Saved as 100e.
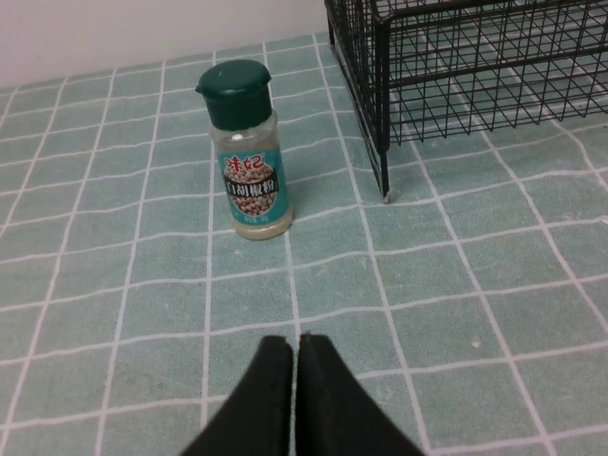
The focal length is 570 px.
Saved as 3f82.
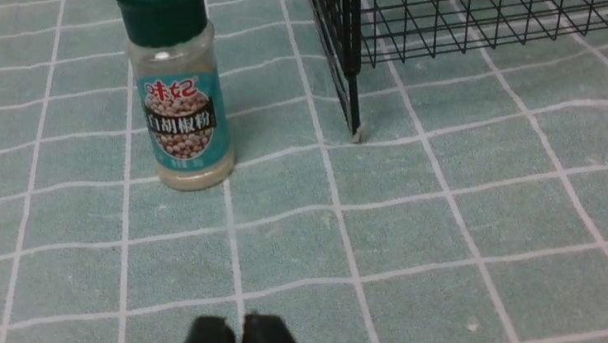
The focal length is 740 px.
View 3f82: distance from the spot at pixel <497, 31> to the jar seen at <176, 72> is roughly 0.21 meters
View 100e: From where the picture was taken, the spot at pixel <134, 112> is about 0.48 meters away.
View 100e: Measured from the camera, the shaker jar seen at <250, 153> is 0.30 meters away.
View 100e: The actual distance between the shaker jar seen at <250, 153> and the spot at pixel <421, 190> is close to 0.12 meters.
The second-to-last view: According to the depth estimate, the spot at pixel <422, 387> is 0.26 meters from the camera.
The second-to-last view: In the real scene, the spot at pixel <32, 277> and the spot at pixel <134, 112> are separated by 0.19 meters, point to point.
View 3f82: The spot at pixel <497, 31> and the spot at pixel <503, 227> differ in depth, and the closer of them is the spot at pixel <503, 227>.
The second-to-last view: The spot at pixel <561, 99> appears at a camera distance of 0.42 meters.
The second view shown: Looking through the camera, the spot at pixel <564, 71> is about 0.40 meters away.
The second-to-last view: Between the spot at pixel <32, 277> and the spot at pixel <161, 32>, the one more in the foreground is the spot at pixel <32, 277>.
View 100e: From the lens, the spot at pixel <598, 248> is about 0.32 meters away.
